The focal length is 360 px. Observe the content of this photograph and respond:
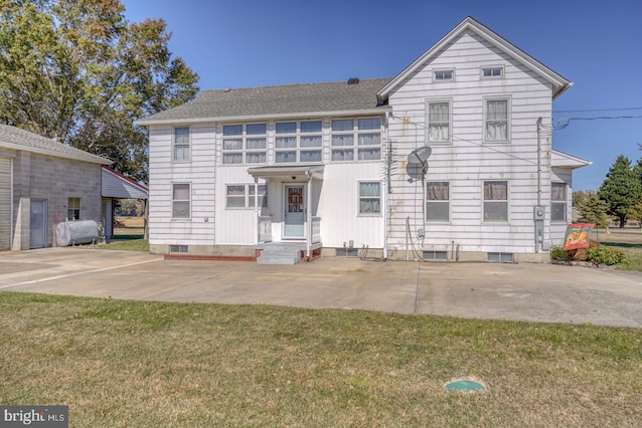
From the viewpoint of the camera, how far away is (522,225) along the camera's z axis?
12095 mm

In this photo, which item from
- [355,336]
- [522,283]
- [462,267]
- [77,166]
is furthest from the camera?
[77,166]

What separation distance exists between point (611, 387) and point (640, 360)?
37.8 inches

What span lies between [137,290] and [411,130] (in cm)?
997

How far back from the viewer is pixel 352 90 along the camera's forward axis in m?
15.1

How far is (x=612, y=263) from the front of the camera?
1087cm

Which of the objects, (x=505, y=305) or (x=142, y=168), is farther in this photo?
(x=142, y=168)

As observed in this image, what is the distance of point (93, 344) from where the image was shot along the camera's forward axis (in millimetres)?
4455

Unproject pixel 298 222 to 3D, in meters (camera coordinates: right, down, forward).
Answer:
(-0.86, 0.32, 13.59)

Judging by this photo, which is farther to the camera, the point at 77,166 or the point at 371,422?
the point at 77,166

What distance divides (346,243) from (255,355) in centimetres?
928

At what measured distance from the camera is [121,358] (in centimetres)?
405

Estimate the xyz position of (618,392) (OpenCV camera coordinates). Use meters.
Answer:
(2.67, 1.60, 3.21)

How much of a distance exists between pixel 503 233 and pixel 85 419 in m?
12.4

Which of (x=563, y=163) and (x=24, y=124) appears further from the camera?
(x=24, y=124)

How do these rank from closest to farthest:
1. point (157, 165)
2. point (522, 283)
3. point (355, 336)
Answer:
point (355, 336)
point (522, 283)
point (157, 165)

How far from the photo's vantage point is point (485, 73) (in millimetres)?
12400

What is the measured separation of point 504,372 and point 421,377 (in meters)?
0.88

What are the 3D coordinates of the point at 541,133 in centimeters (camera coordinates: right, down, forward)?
(738, -271, 1196)

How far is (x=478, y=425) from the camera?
9.06 ft

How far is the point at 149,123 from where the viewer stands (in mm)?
14565

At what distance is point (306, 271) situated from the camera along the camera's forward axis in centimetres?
1024

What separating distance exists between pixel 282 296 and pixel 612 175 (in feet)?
189
